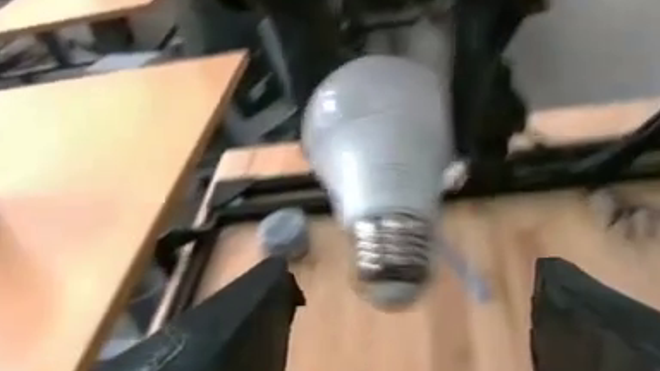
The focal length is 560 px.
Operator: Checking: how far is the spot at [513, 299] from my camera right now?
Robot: 56.6 cm
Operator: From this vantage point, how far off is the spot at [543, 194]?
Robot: 67.7 cm
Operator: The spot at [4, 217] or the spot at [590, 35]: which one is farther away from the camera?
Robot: the spot at [590, 35]
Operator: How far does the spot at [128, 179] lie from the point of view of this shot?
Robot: 96.3 cm
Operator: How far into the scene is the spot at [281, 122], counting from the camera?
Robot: 163.4 cm
